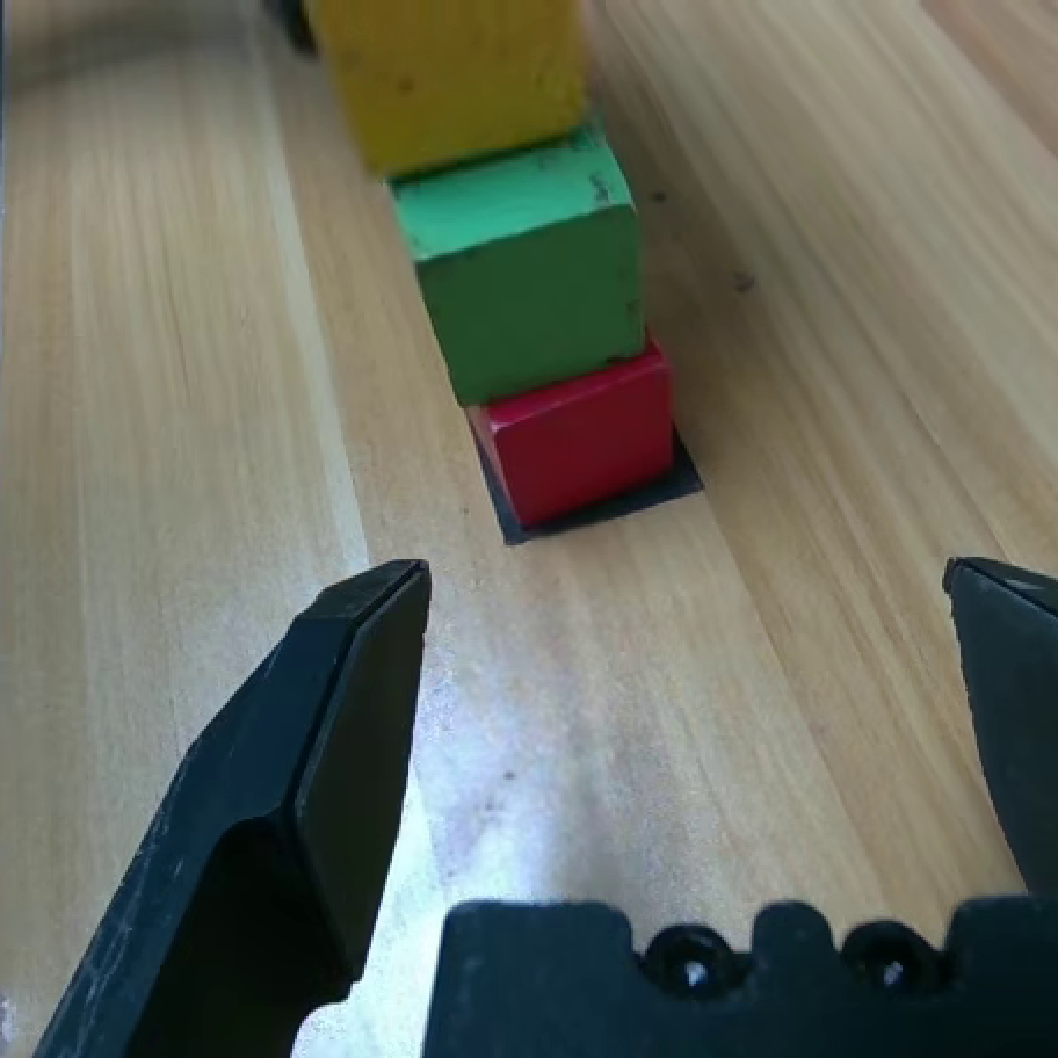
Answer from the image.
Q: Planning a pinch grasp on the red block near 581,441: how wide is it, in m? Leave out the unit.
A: 0.040
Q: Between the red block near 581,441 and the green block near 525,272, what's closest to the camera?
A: green block
